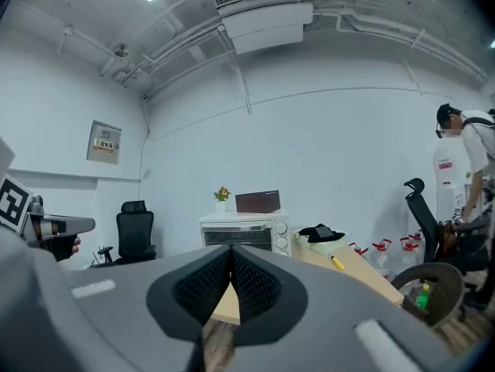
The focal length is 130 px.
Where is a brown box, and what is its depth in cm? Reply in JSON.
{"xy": [265, 202], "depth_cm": 58.7}
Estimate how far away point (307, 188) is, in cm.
118.7
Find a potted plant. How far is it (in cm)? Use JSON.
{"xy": [220, 197], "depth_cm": 76.8}
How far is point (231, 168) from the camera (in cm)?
144.7
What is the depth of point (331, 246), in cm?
58.6
